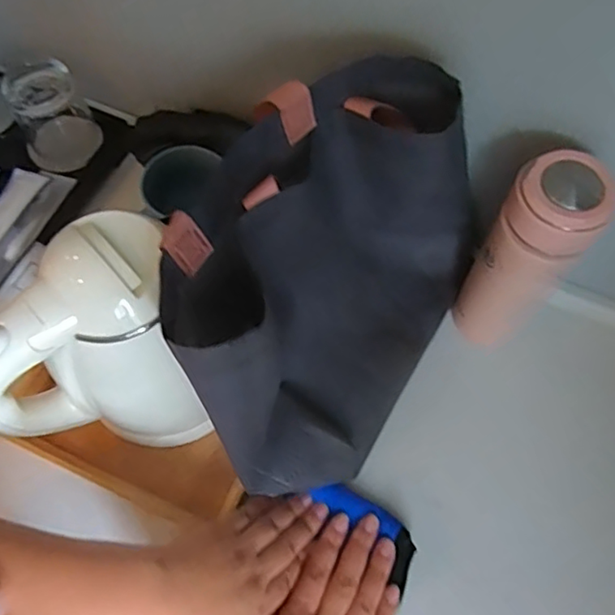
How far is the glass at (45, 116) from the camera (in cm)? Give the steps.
Edges: (25, 63), (74, 172)
Physical span ≈ 12.4 cm
Span in pixels = √((74 − 25)² + (172 − 63)²) = 120 px
Focal length ≈ 590 px
Distance from the camera = focal length × physical span ÷ span in pixels = 590 × 12.4 ÷ 120 = 61.0 cm
